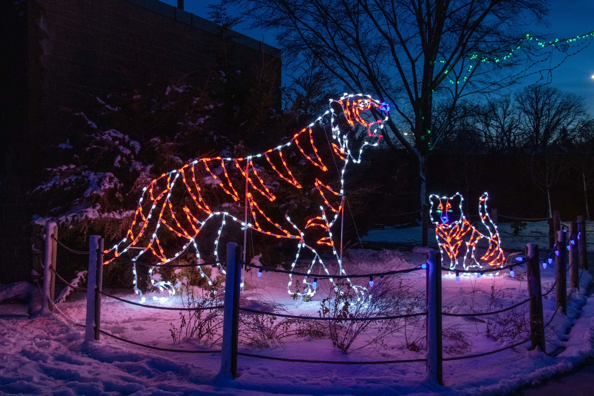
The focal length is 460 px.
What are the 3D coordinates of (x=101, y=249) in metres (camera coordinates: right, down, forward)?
(-2.03, 0.53, 4.79)

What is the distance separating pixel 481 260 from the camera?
9.95 metres

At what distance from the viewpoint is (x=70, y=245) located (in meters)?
7.36

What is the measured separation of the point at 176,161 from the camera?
7.30m

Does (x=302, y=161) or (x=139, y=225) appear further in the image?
(x=302, y=161)

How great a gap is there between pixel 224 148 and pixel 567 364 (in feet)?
20.8

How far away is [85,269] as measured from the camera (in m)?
7.13

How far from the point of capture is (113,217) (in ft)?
21.7

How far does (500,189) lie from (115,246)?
19.3 m

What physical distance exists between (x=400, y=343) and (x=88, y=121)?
557 cm

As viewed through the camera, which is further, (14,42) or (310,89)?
(310,89)

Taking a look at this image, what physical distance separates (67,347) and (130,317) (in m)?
1.03

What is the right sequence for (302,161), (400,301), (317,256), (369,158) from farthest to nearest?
(369,158)
(302,161)
(317,256)
(400,301)

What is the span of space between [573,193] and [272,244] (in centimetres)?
1769

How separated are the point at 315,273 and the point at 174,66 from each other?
519cm

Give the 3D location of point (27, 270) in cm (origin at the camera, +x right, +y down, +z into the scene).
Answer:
(-433, 117, 740)

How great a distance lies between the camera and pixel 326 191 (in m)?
8.73

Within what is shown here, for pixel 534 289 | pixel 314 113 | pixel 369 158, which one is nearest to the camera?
pixel 534 289

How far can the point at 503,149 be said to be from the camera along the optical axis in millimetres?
30328

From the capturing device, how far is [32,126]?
726 centimetres

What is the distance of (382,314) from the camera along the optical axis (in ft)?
16.3

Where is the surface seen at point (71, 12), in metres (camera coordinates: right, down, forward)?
(-3.85, -3.17, 7.87)
